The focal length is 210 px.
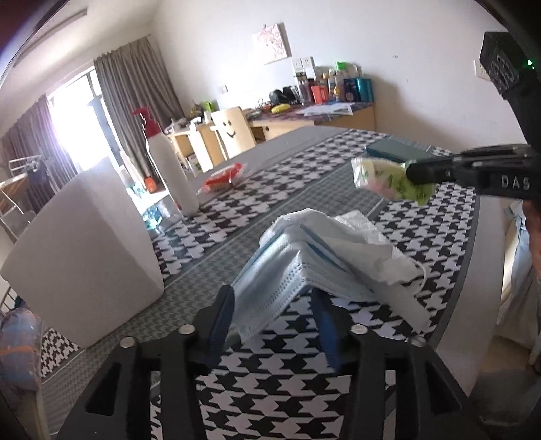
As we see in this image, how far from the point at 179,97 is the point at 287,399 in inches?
152.51

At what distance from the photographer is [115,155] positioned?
8.635 feet

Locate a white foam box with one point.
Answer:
(85,257)

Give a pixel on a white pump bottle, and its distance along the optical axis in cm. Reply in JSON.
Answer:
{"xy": [169, 169], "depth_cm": 27.9}

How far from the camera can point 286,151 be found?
0.453 metres

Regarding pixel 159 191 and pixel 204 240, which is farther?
pixel 159 191

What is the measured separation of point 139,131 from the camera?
262.2 centimetres

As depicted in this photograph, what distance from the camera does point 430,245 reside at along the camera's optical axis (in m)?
0.171

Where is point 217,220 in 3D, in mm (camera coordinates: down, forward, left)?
(-23, 301, 81)

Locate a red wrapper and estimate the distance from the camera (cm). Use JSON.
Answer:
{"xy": [223, 177], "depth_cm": 36.3}

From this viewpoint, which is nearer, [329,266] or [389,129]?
[329,266]

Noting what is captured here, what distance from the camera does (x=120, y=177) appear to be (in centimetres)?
27.7

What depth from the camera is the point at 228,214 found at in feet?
0.999

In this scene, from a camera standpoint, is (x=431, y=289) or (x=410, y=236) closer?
(x=431, y=289)

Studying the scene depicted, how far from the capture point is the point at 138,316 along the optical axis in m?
0.193

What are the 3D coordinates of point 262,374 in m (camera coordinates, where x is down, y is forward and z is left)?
(0.102, 0.129, 0.007)

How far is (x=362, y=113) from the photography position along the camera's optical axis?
838 millimetres

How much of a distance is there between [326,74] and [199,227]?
1228 mm

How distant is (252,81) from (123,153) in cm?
271.5

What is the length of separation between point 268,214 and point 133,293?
195 mm
